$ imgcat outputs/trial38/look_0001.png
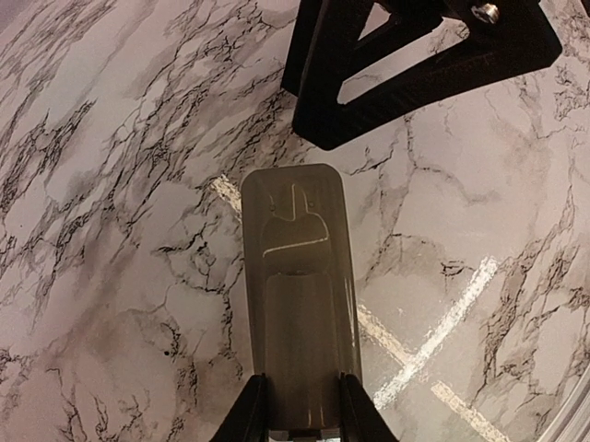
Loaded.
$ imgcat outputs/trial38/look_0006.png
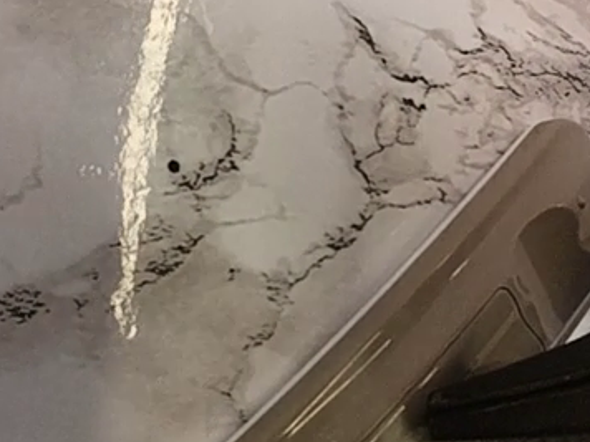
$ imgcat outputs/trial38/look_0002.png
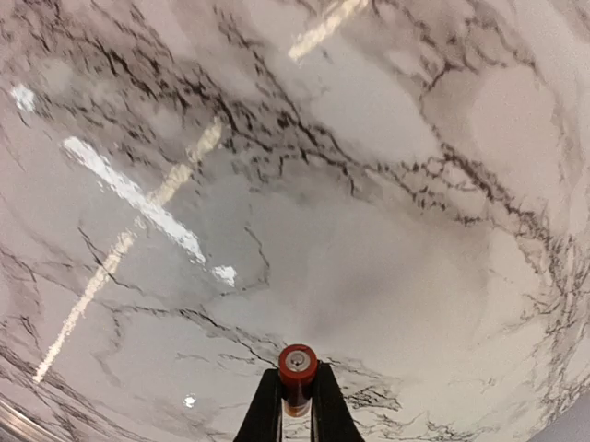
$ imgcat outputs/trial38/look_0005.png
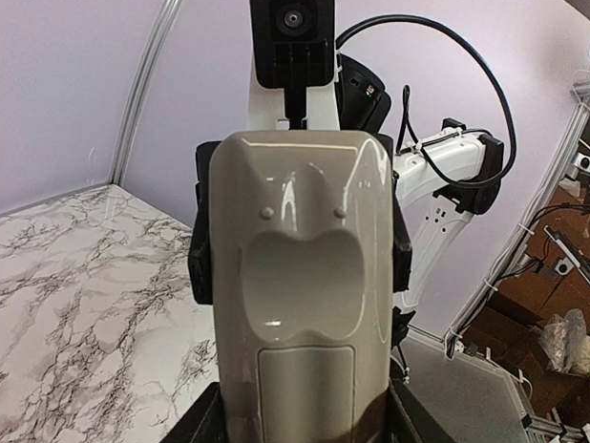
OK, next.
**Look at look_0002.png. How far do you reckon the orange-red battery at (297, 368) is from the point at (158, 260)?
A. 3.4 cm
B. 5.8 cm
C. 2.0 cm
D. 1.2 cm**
B.

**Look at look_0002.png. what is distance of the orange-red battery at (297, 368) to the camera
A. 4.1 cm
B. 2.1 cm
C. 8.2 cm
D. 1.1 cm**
C.

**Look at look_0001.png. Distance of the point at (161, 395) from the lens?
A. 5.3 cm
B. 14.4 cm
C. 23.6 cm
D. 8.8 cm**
B.

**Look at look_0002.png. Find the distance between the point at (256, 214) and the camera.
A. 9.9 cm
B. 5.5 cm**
A.

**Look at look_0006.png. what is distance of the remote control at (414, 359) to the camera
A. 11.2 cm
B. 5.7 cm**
A.

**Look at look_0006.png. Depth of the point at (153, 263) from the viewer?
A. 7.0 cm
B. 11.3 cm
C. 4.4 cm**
B.

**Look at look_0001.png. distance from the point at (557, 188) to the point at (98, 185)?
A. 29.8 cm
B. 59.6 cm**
A.

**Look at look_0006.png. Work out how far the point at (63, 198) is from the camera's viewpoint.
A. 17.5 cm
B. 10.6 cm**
B.

